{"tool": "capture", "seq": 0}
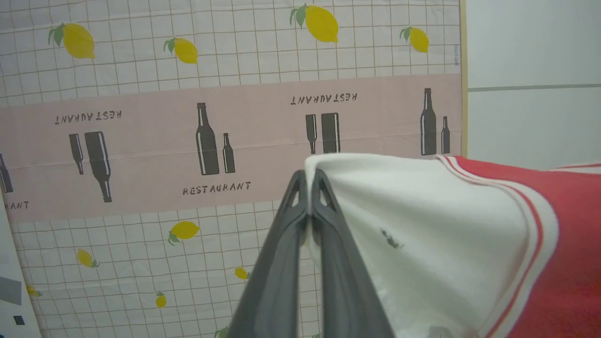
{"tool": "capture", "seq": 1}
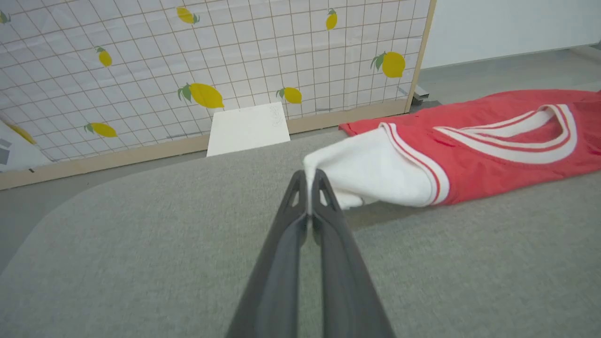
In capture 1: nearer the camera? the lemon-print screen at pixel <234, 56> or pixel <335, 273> Pixel <335, 273> is closest.
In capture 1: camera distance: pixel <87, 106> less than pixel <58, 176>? yes
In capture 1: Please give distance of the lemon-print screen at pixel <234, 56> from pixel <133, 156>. About 51.1cm apart.
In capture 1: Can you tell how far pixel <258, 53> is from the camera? About 63.2cm.
